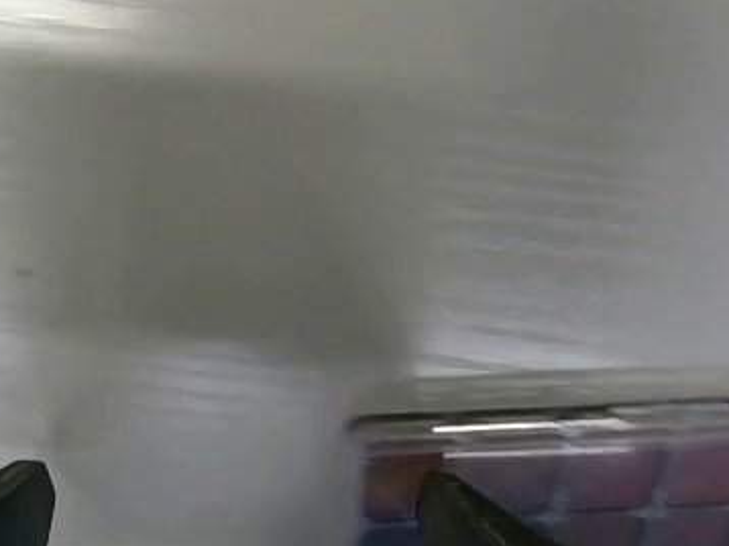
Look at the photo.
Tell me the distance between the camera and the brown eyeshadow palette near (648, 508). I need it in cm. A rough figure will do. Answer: 16
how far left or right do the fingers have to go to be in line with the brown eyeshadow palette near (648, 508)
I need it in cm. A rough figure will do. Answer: right: 9
